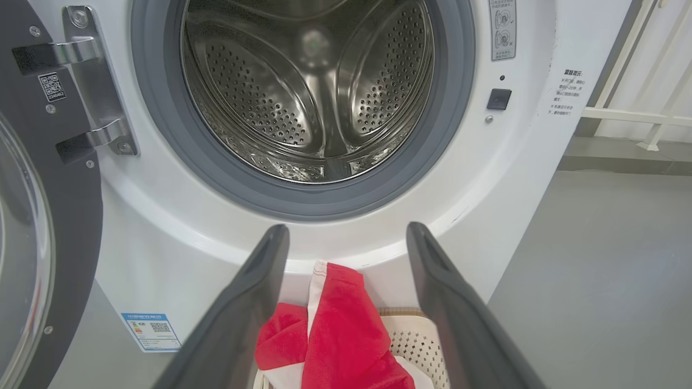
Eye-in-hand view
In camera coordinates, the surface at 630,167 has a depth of 131.8 centimeters.
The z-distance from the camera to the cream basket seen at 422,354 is 48.7 centimeters.
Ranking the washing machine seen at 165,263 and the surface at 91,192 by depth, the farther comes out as the washing machine seen at 165,263.
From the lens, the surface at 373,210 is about 40.1 centimeters away.
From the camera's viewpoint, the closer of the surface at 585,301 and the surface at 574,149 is the surface at 585,301.
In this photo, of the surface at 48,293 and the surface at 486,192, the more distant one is the surface at 486,192.
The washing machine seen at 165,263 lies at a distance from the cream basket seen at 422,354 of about 42.5 centimeters.
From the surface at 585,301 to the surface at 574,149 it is 93.3 centimeters.
